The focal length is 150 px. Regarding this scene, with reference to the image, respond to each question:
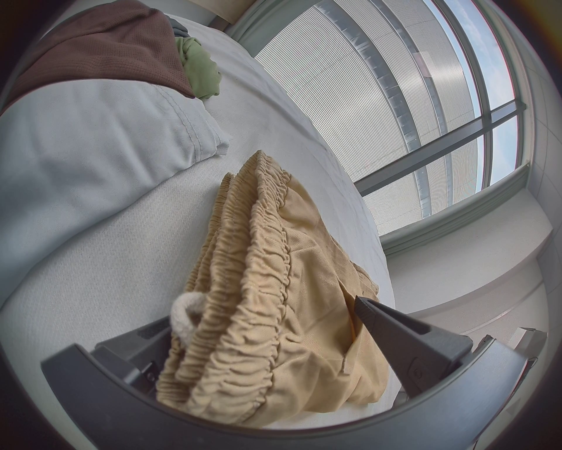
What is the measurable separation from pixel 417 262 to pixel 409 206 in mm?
706

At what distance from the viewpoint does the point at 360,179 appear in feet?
4.239

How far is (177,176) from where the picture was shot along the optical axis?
10.3 centimetres

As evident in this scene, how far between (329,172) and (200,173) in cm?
47.8

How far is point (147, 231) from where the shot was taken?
7.7 centimetres

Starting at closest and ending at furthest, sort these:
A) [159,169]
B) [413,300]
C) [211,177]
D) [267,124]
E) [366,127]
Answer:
[159,169] → [211,177] → [267,124] → [366,127] → [413,300]

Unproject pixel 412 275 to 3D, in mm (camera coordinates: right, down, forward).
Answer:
(1520, 574, 1378)

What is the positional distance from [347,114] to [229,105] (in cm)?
107.4

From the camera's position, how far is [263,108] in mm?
292

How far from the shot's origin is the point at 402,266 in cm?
150.0

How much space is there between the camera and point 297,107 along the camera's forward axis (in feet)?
2.531

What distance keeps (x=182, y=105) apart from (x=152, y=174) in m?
0.066

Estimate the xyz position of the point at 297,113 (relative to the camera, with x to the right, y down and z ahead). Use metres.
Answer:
(0.078, -0.531, 0.618)

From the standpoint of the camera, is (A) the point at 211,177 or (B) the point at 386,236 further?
(B) the point at 386,236

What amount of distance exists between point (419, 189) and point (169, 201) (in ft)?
5.917

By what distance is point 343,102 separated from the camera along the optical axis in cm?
83.1

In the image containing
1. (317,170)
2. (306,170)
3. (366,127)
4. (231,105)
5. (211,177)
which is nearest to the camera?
(211,177)

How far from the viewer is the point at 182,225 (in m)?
0.097

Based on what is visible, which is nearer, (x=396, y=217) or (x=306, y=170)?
(x=306, y=170)

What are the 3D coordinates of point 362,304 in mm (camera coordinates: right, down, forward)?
(52, 50, 84)

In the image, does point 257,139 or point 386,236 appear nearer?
point 257,139

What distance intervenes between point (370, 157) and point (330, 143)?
385 mm

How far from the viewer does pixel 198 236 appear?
0.103 meters
